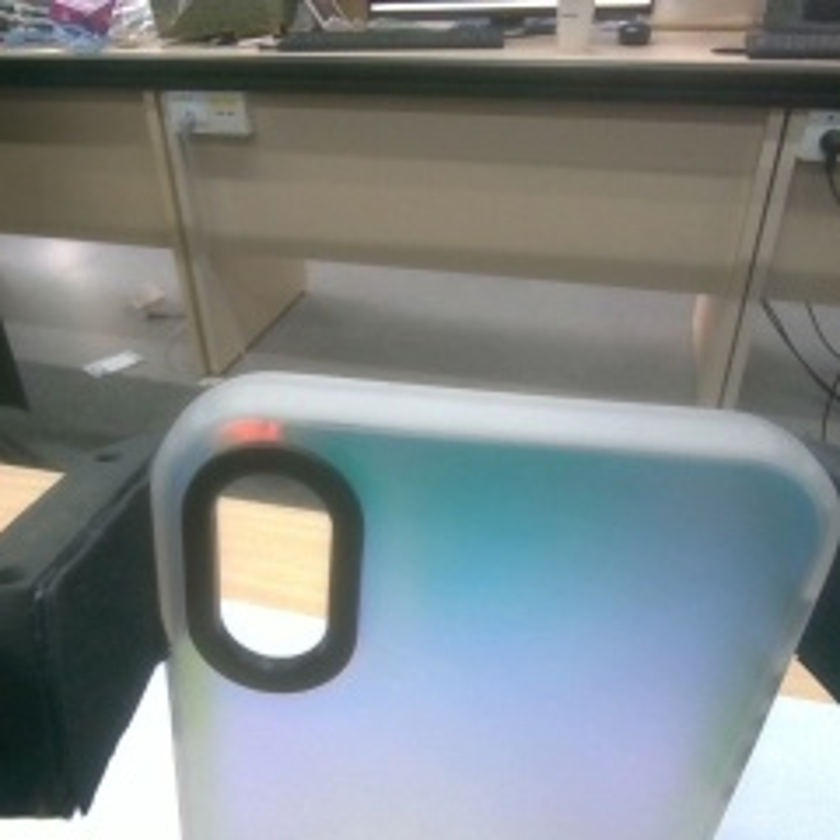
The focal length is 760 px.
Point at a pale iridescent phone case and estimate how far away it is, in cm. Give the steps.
Location: (589, 540)
Endpoints: (162, 607), (810, 607)
Apparent span = 810 - 162 = 648 px
Physical span ≈ 6.9 cm
Depth = focal length × physical span / apparent span = 760 × 6.9 / 648 = 8.1 cm
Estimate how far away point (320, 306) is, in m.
2.234
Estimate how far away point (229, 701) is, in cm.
8.6
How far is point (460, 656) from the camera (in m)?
0.083
